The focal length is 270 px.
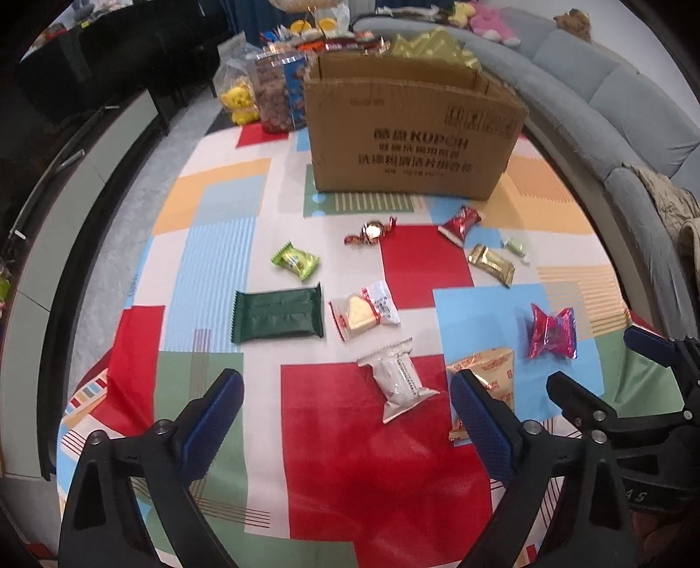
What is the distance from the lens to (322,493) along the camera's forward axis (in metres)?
0.188

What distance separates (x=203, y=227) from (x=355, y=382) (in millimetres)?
272

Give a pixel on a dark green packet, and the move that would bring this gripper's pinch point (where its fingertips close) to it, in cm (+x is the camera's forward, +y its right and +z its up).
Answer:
(280,317), offset (11.6, -6.2, 1.6)

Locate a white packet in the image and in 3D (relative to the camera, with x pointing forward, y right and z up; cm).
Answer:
(396,385), at (20.1, 3.9, -6.9)

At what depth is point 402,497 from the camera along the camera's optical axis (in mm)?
184

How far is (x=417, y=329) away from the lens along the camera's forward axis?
0.248m

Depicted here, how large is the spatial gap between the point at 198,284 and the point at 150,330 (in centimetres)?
8.4

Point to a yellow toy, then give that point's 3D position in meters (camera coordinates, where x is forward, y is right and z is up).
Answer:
[239, 103], at (0.383, -0.205, 0.368)

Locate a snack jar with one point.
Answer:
(280, 96)

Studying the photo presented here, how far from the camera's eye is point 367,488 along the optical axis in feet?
0.621

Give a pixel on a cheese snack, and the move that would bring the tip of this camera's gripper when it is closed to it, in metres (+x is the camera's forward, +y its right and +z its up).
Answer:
(363, 313), offset (0.114, 0.016, 0.020)

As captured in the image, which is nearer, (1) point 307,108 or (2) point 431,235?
(1) point 307,108

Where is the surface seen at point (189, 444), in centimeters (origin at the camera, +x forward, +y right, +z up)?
(6.2, -4.7, -4.4)

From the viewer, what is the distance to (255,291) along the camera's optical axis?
0.270 metres

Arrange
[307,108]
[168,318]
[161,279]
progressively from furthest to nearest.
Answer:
1. [161,279]
2. [168,318]
3. [307,108]

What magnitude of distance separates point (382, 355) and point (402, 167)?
0.682 feet

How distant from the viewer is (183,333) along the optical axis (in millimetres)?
251

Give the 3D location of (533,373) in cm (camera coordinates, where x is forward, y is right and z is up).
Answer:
(22.3, 19.4, -7.9)

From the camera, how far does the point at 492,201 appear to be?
12.62 inches

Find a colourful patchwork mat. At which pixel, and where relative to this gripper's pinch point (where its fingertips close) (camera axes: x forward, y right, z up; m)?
(372, 459), offset (0.070, 0.022, -0.105)

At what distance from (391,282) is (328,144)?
160 mm

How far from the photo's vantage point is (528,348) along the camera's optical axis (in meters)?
0.234

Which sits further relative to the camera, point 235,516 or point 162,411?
point 162,411
